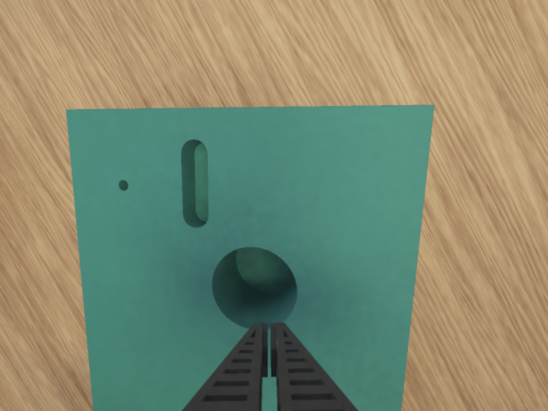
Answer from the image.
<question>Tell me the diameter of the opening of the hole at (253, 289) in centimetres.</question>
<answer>4.6</answer>
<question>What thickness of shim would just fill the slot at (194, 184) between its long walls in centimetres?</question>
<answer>1.4</answer>
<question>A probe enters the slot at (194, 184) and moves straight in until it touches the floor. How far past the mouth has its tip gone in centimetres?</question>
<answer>1.5</answer>
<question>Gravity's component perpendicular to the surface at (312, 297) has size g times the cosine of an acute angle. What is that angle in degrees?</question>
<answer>0</answer>
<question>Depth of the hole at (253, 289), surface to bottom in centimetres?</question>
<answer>4.2</answer>
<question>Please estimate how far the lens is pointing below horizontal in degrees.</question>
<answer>77</answer>
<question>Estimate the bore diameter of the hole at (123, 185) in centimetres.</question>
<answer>0.6</answer>
